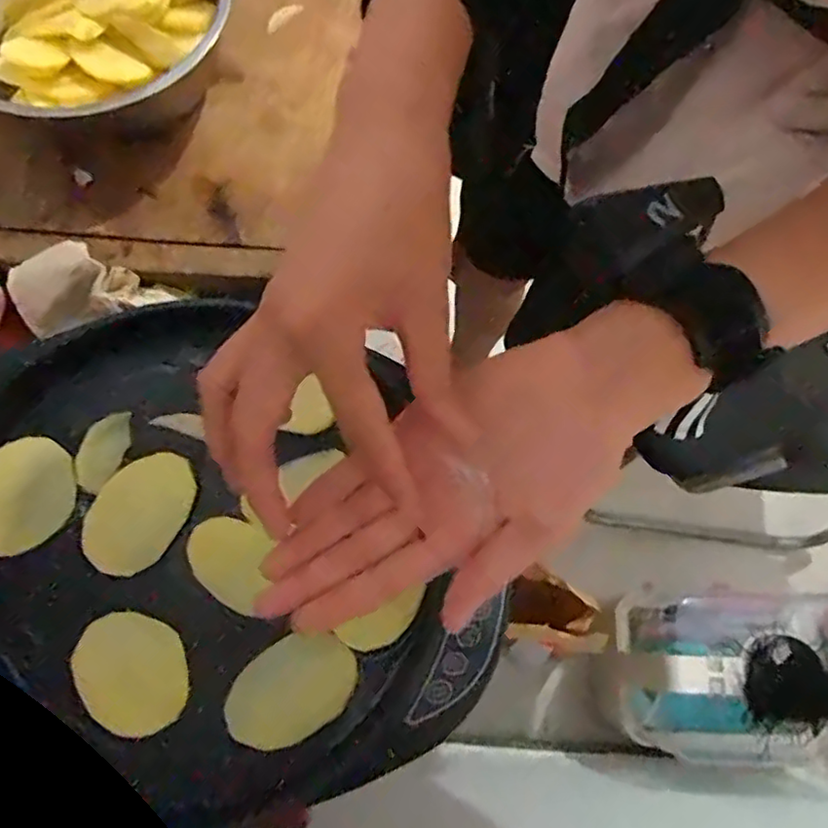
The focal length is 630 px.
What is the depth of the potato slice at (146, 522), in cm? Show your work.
Endpoints: (179, 456), (98, 571)
Physical size ≈ 9.1 cm
Size in the image = √((179 - 98)² + (571 - 456)²) = 141 px
Distance from the camera = focal length × physical size / size in the image = 630 × 9.1 / 141 = 40.7 cm
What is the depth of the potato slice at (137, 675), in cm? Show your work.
Endpoints: (129, 611), (129, 738)
Physical size ≈ 7.7 cm
Size in the image = 738 - 611 = 127 px
Distance from the camera = focal length × physical size / size in the image = 630 × 7.7 / 127 = 38.2 cm
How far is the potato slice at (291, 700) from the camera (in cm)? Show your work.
Endpoints: (229, 733), (350, 649)
Physical size ≈ 9.0 cm
Size in the image = √((350 - 229)² + (733 - 649)²) = 147 px
Distance from the camera = focal length × physical size / size in the image = 630 × 9.0 / 147 = 38.6 cm
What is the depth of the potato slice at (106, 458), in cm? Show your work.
Endpoints: (125, 412), (85, 492)
Physical size ≈ 6.1 cm
Size in the image = √((125 - 85)² + (492 - 412)²) = 89 px
Distance from the camera = focal length × physical size / size in the image = 630 × 6.1 / 89 = 43.2 cm
